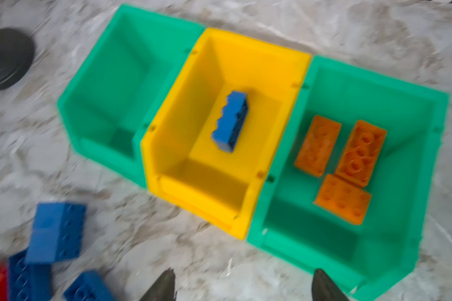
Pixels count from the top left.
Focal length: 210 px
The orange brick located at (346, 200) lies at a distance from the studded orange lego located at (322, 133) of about 7.5 cm.
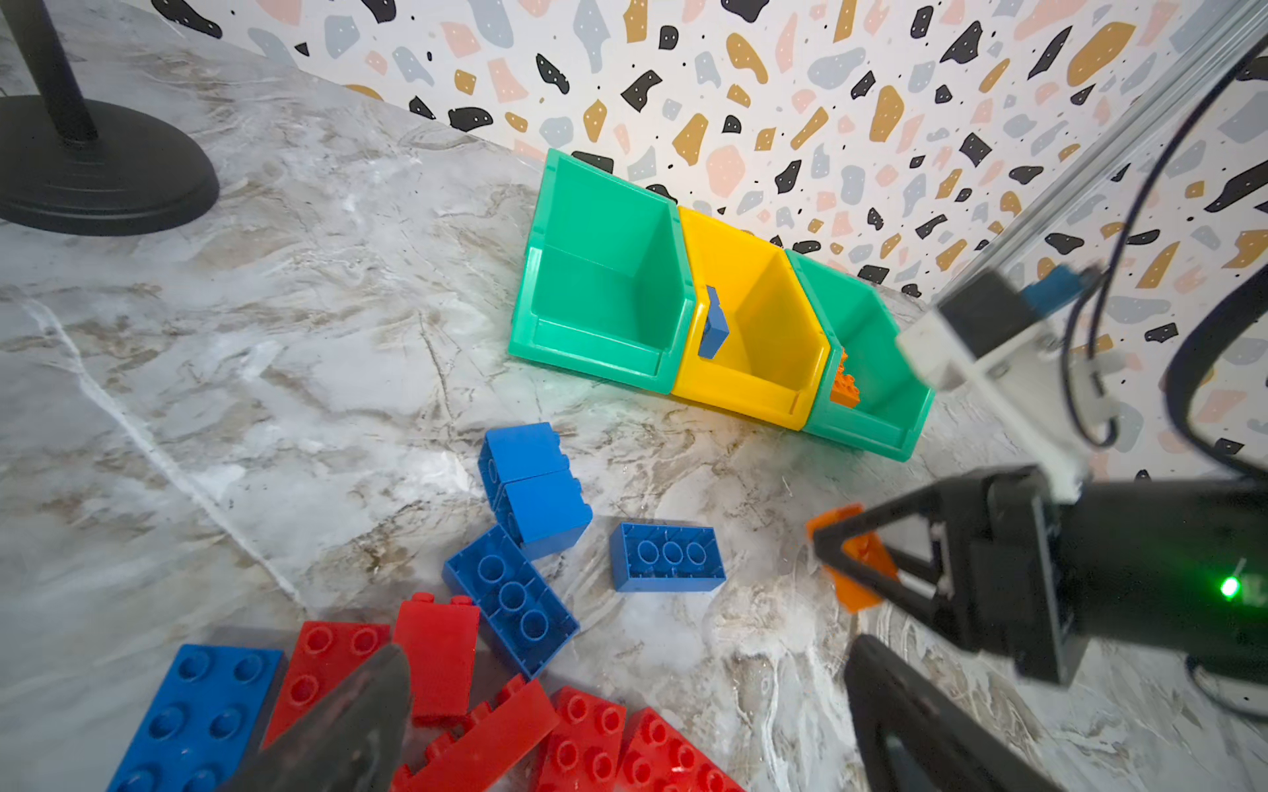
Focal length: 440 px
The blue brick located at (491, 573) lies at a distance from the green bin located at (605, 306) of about 25.0 cm.
